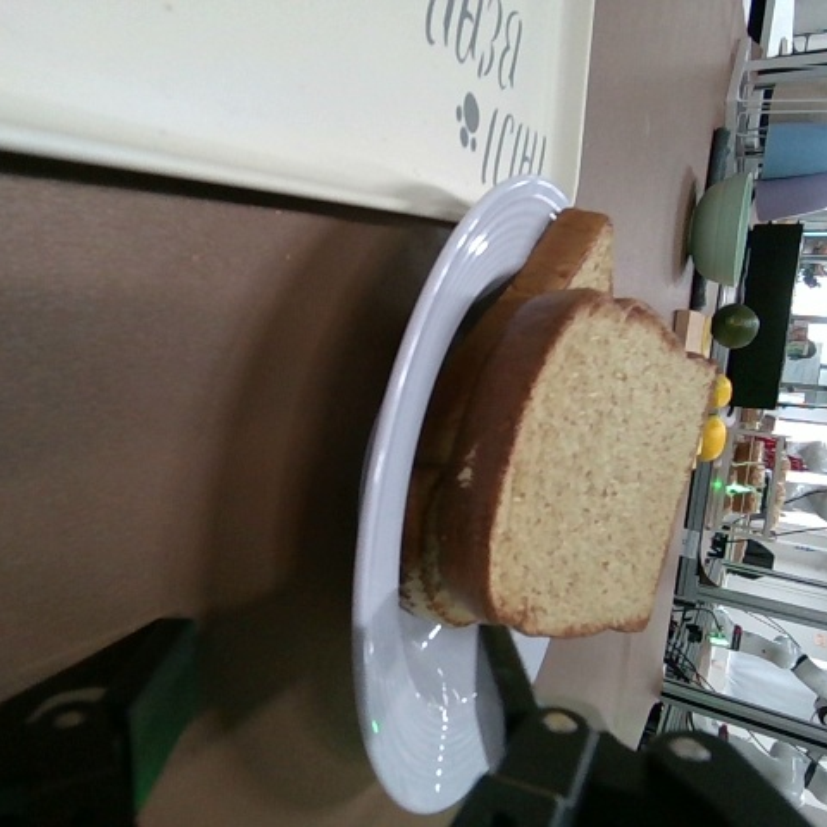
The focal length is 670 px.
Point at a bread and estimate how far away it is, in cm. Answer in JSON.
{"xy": [553, 503], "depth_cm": 19.5}
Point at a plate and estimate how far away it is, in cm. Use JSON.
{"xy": [428, 705], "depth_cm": 21.9}
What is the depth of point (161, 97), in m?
0.12
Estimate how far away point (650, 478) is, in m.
0.24
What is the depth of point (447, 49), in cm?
21.9
